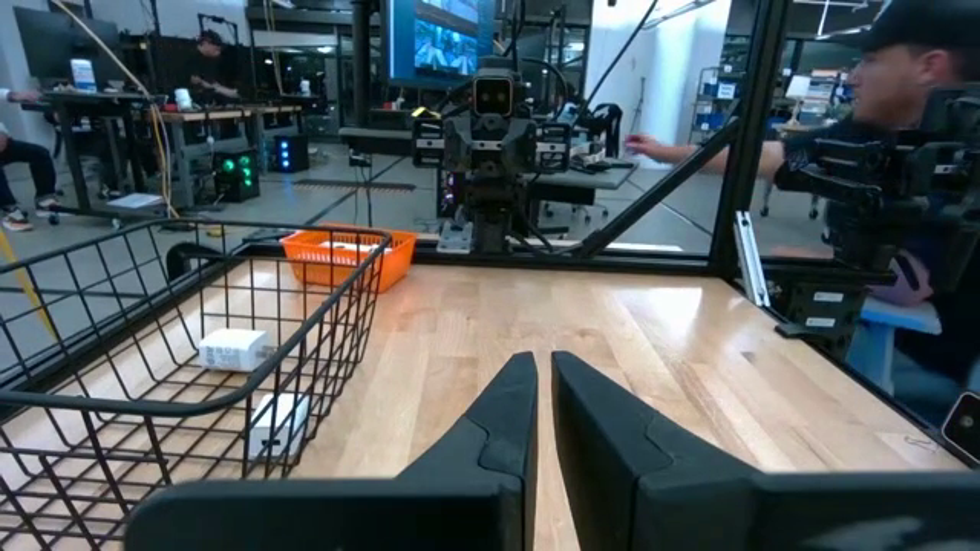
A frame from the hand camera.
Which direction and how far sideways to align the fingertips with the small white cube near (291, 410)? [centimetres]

13.9 left

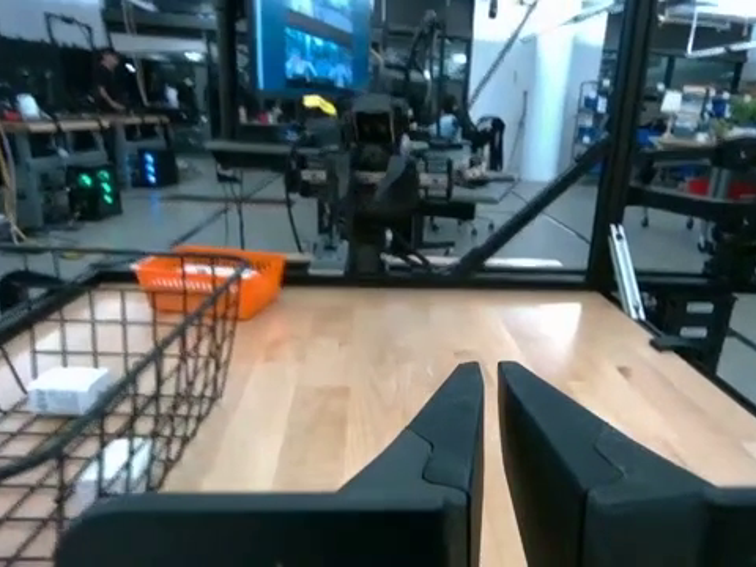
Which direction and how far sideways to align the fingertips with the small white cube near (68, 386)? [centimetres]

29.3 left

